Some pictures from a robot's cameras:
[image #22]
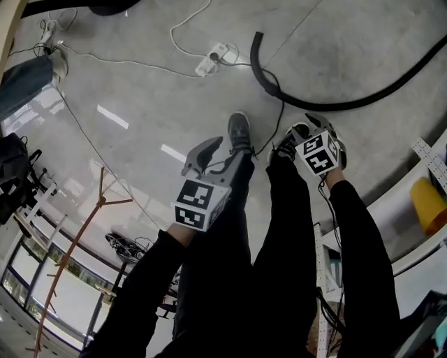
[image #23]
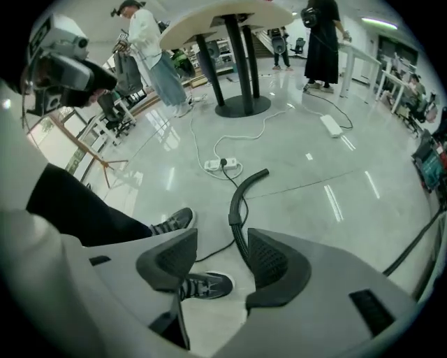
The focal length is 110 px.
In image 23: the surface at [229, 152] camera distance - 63.0 cm
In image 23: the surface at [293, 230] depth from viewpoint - 34.1 cm
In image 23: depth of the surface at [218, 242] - 39.6 cm
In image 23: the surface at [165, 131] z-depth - 105.6 cm
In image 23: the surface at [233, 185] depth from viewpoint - 51.2 cm
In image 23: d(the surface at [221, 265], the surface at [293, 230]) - 31.3 cm
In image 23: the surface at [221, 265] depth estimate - 34.7 cm
